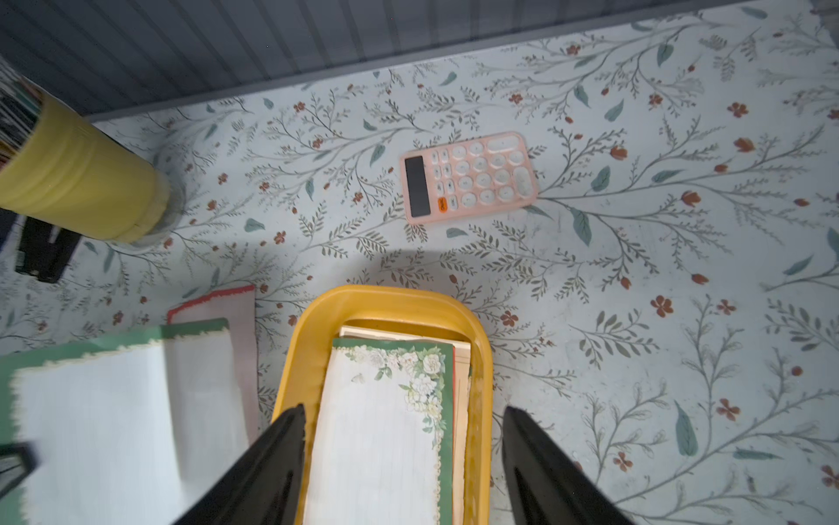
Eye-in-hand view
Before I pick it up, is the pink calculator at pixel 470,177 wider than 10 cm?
No
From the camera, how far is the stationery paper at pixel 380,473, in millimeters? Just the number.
250
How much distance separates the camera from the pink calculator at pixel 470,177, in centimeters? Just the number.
32.4
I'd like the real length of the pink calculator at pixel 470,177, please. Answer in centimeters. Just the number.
14.1
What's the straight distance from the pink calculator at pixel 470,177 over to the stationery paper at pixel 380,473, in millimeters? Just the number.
279
